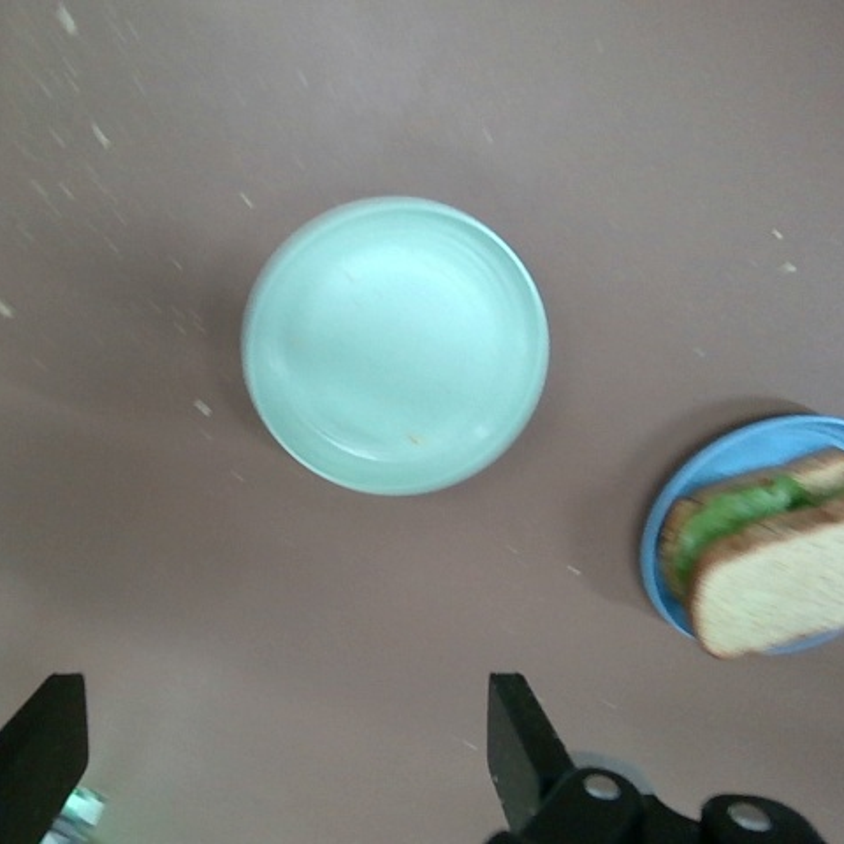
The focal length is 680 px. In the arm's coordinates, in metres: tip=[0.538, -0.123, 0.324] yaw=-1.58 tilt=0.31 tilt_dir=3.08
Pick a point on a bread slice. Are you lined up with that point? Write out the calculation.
Bread slice: at (806, 572)
Spot straight below the gripper: (324, 337)
Offset right in the image ≈ 0.327 m
Offset up in the image ≈ -0.153 m
Image right, in the arm's axes = (cos(yaw), sin(yaw)) = (cos(-1.58), sin(-1.58)) = (-0.009, -1.000)
Image up, in the arm's axes = (-sin(yaw), cos(yaw)) = (1.000, -0.009)
Move = offset right · image right + offset up · image up = 0.327 · (-0.009, -1.000) + (-0.153) · (1.000, -0.009) = (-0.156, -0.326) m
New position = tip + move = (0.538, -0.123) + (-0.156, -0.326) = (0.382, -0.449) m
Distance to move = √((-0.156)² + (-0.326)²) = 0.361 m
Lined up (within 0.02 m)? 0.361 ≥ 0.02, so no
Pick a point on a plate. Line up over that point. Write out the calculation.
Plate: at (394, 338)
Spot straight below the gripper: (324, 337)
Offset right in the image ≈ 0.048 m
Offset up in the image ≈ -0.002 m
Image right, in the arm's axes = (cos(yaw), sin(yaw)) = (cos(-1.58), sin(-1.58)) = (-0.009, -1.000)
Image up, in the arm's axes = (-sin(yaw), cos(yaw)) = (1.000, -0.009)
Move = offset right · image right + offset up · image up = 0.048 · (-0.009, -1.000) + (-0.002) · (1.000, -0.009) = (-0.002, -0.048) m
New position = tip + move = (0.538, -0.123) + (-0.002, -0.048) = (0.536, -0.171) m
Distance to move = √((-0.002)² + (-0.048)²) = 0.048 m
Lined up before moving (within 0.02 m)? 0.048 ≥ 0.02, so no
